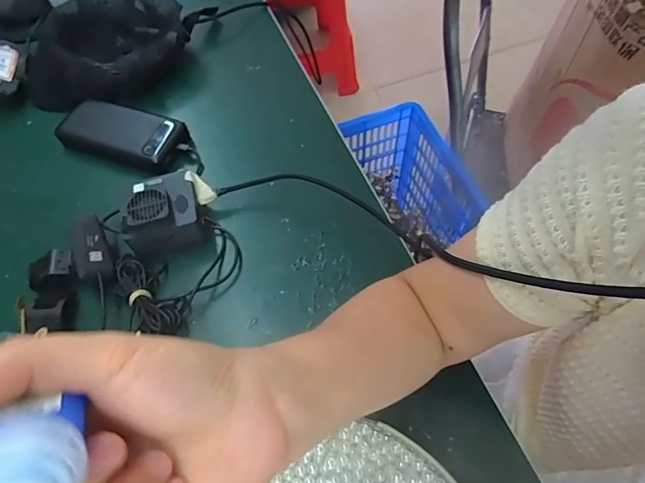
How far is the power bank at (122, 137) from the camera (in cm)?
54.9
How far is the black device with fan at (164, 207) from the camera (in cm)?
47.0
